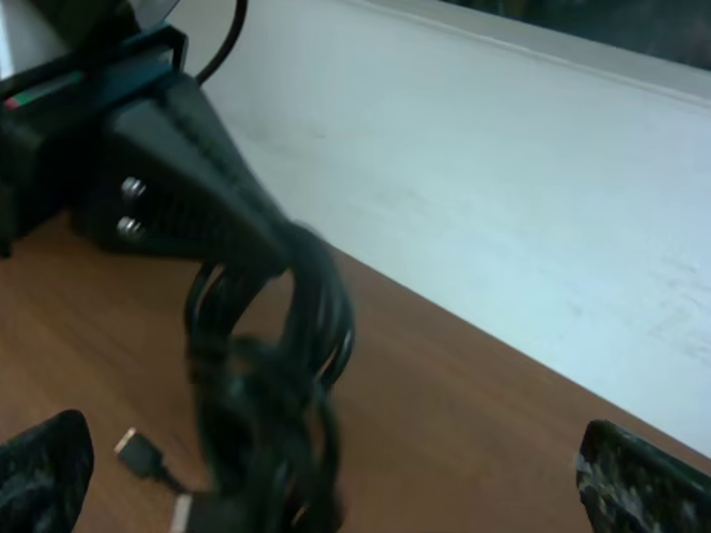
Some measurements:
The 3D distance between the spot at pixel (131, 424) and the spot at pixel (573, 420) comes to 0.50 m.
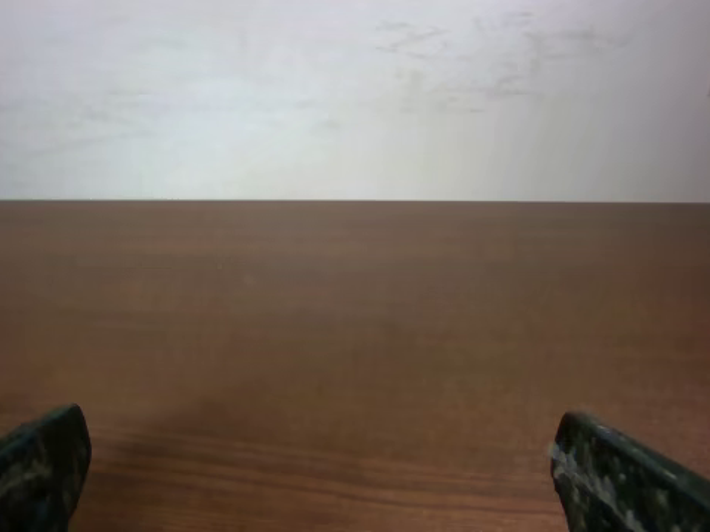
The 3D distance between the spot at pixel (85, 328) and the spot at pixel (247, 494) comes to 0.23 m.
